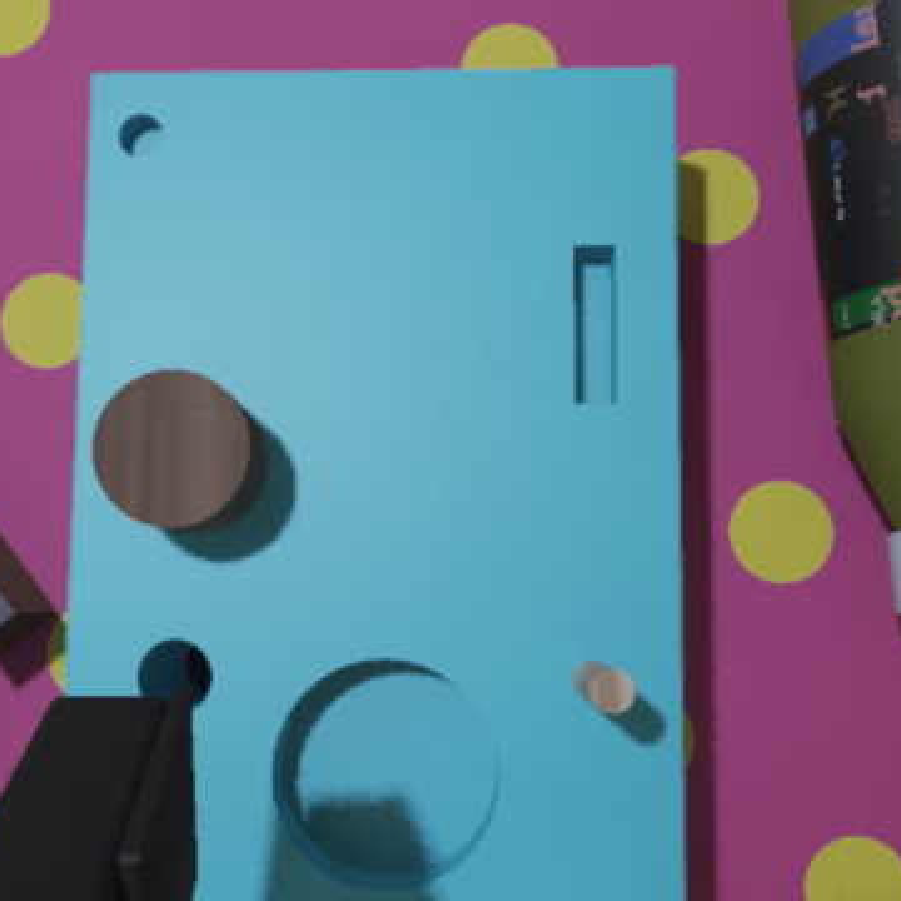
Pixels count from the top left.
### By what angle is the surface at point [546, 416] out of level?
0°

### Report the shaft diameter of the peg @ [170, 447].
0.02 m

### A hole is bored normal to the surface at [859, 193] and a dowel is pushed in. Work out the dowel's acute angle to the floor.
33°

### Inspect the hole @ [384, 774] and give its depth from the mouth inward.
0.01 m

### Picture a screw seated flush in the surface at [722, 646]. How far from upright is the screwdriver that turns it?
0°

